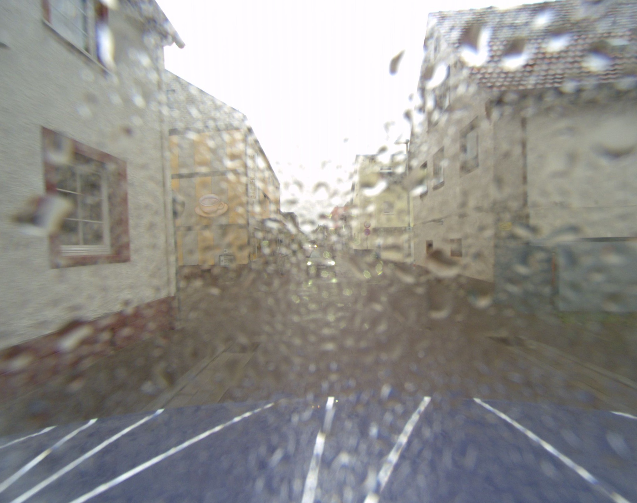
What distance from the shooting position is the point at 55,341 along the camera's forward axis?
349 centimetres

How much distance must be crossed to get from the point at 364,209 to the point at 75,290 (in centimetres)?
2896

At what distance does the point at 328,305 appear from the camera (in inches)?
336

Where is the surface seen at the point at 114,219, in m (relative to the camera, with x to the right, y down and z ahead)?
(-3.11, -0.49, 4.52)

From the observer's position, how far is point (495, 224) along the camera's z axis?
6.70 m

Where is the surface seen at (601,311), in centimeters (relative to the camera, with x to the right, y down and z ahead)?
(557, 119, 531)

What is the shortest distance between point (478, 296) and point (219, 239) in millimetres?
14882

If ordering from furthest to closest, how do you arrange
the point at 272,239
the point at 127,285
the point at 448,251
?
1. the point at 272,239
2. the point at 448,251
3. the point at 127,285

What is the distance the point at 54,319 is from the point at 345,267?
756 inches

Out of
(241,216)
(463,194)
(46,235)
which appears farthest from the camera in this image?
(241,216)

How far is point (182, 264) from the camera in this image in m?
18.4

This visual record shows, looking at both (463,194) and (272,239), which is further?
(272,239)

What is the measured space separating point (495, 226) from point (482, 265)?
124cm

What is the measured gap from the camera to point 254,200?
59.1 ft

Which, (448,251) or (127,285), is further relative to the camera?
(448,251)

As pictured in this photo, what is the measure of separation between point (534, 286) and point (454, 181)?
4.45 metres

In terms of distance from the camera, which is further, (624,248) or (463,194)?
(463,194)

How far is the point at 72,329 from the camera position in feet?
12.2

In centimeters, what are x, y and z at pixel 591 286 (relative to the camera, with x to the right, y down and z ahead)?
(542, 70, 537)

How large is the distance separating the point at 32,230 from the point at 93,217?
46.6 inches

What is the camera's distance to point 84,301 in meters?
3.90

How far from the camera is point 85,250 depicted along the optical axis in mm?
4627

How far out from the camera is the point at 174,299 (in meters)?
6.09
